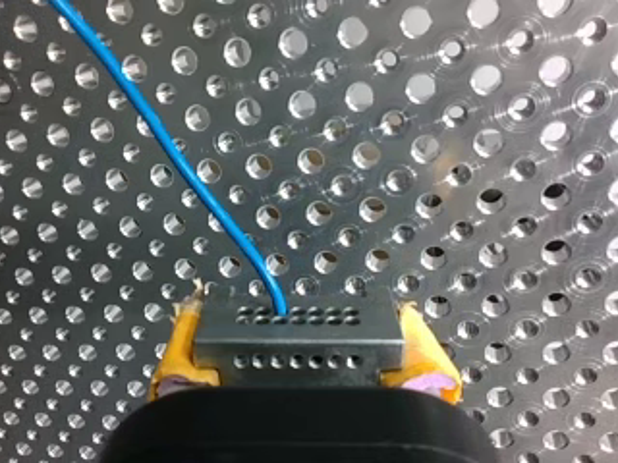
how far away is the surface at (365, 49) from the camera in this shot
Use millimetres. roughly 191 millimetres
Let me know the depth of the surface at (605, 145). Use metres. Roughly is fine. roughly 0.19 metres
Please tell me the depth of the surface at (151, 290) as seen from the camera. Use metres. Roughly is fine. roughly 0.25 metres
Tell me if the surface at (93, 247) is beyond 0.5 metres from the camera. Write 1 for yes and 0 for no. 0
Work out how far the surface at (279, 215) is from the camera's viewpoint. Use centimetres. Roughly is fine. roughly 22 centimetres
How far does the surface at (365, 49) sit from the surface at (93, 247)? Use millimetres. roughly 139 millimetres
